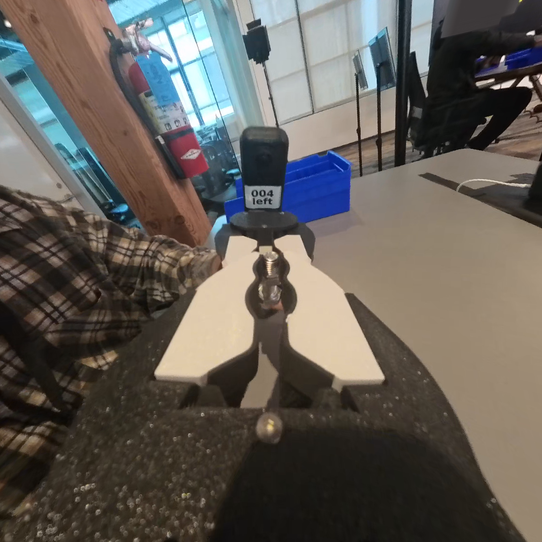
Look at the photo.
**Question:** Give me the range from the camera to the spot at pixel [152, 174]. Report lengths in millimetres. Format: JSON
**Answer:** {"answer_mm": 703}

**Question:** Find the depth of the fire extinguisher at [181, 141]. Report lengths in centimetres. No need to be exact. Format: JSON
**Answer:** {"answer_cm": 69}

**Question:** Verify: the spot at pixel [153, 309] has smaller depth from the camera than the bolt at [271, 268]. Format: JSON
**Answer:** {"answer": false}

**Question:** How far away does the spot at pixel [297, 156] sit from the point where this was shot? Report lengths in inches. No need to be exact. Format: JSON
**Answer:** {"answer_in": 186}

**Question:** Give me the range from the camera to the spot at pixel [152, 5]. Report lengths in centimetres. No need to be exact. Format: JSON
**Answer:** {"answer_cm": 317}

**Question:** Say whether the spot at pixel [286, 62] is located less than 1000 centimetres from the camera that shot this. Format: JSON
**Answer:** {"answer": true}

